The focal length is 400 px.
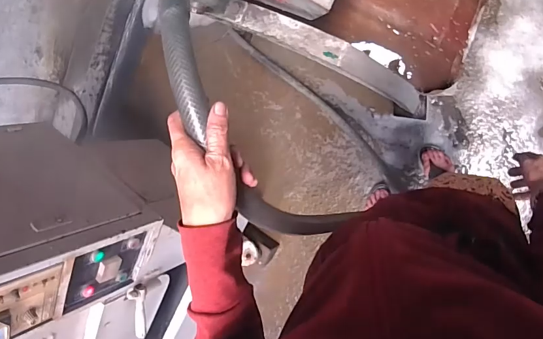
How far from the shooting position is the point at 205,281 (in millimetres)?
332

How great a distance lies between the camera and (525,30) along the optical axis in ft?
3.426

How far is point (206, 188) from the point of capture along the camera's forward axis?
1.088ft

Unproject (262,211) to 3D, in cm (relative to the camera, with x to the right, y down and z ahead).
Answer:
(-0.9, 4.3, 41.0)

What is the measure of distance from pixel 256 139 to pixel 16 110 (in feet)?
3.706

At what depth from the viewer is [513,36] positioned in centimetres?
106.6

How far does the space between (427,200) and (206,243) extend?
249 millimetres

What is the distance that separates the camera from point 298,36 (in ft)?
2.282

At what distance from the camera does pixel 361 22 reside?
1.009 metres

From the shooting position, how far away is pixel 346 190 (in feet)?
4.456

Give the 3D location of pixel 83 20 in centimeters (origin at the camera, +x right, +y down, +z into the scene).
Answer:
(-82.8, -69.6, 158.6)

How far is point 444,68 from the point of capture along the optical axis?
3.214 ft

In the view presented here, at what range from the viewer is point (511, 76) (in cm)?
108.0

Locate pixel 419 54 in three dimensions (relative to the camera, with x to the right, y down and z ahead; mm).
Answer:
(395, -308, 986)
